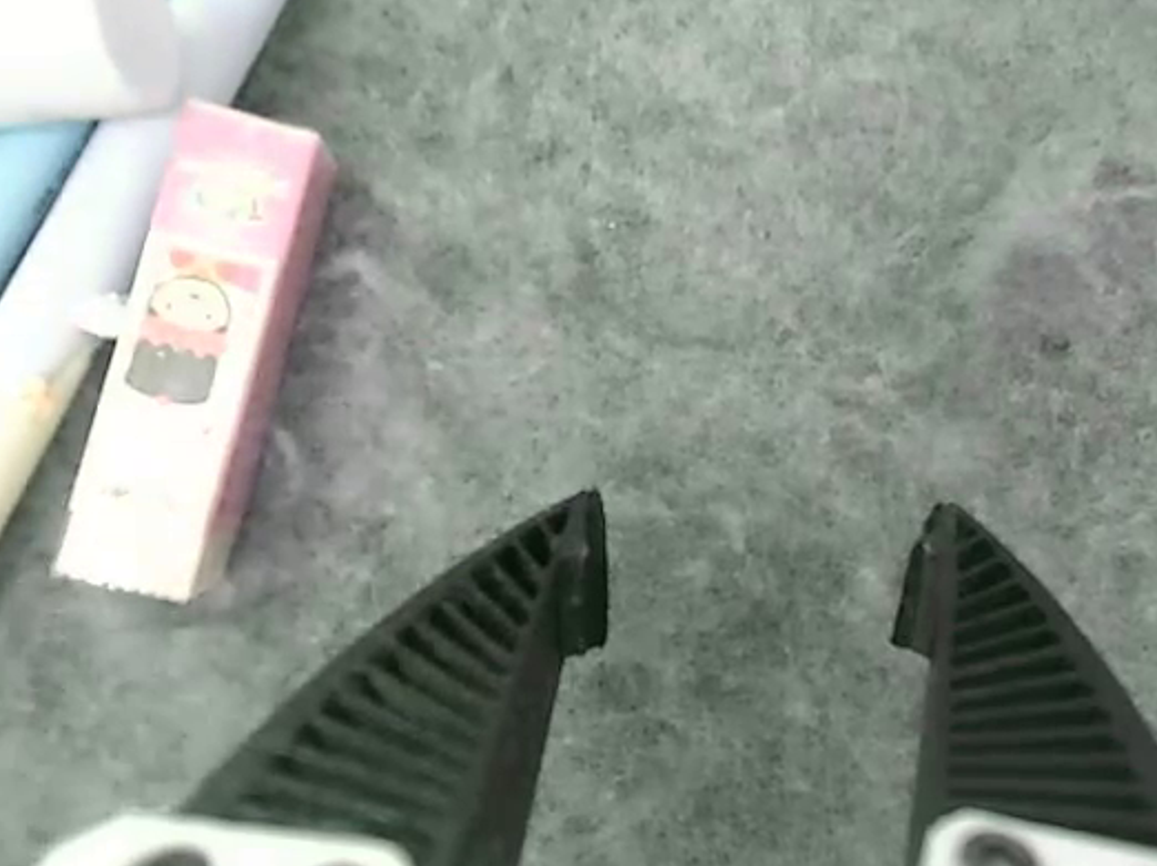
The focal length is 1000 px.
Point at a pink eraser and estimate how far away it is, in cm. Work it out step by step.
Location: (169, 464)
Edge pixels: (133, 589), (268, 123)
Size in the image = √((268 - 133)² + (589 - 123)²) = 485 px
Real size ≈ 5.7 cm
Distance = focal length · real size / size in the image = 1000 · 5.7 / 485 = 11.8 cm
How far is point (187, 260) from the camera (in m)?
0.119
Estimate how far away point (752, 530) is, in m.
0.141
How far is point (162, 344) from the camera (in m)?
0.118
